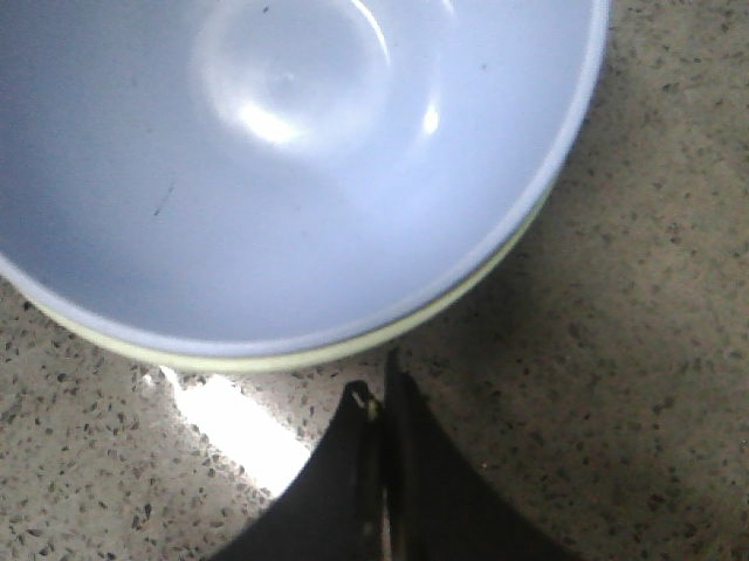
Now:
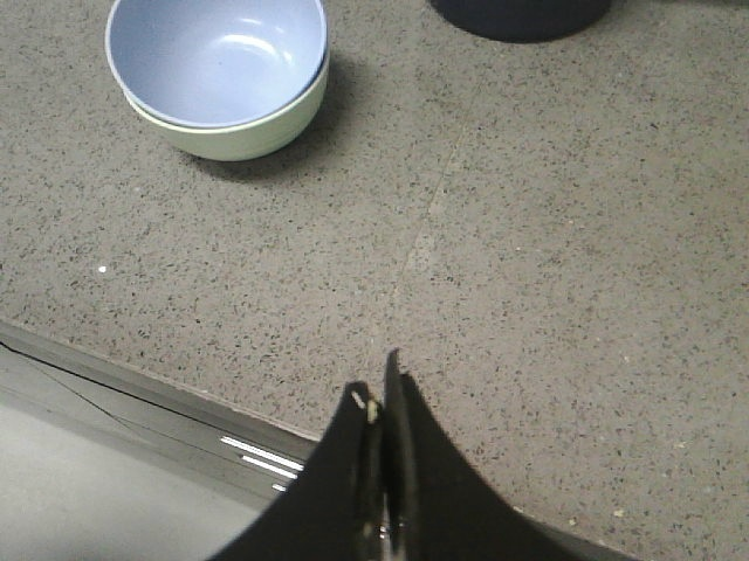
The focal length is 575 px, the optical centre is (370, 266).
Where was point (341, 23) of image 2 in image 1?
out of view
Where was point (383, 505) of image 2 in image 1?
on the gripper
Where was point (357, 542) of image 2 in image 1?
on the gripper
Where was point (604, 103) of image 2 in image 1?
out of view
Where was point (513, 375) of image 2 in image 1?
out of view
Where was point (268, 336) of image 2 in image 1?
out of view
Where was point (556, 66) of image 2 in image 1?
out of view
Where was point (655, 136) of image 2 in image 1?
out of view
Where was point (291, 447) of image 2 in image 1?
out of view
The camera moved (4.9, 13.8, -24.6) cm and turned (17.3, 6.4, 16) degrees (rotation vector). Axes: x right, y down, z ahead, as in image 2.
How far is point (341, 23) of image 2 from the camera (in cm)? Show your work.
Match in image 1: out of view, so can't triangulate
Estimated depth ~ 46.6 cm
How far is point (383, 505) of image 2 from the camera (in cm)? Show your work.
Match in image 1: it moves with the camera, so can't triangulate
Estimated depth ~ 9.9 cm
